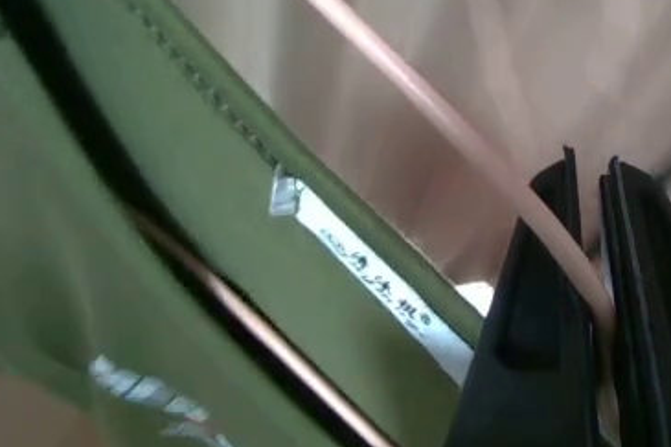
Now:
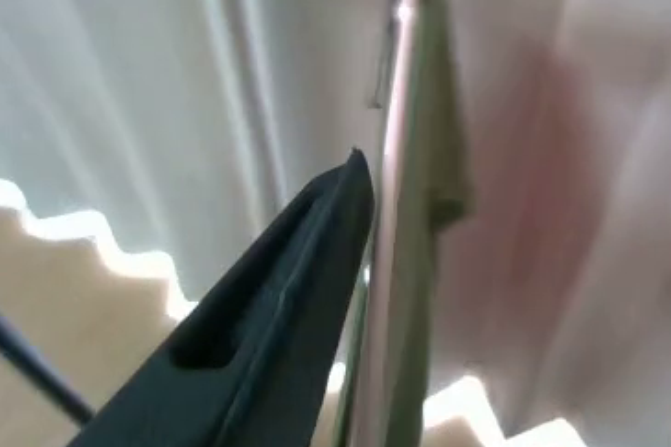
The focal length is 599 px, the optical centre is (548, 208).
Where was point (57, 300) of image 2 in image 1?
out of view
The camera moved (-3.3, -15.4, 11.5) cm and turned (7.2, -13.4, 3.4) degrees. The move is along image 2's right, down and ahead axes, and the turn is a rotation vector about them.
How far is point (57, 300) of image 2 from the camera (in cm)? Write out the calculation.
Same point in image 1: out of view, so can't triangulate
Depth ≈ 92.7 cm
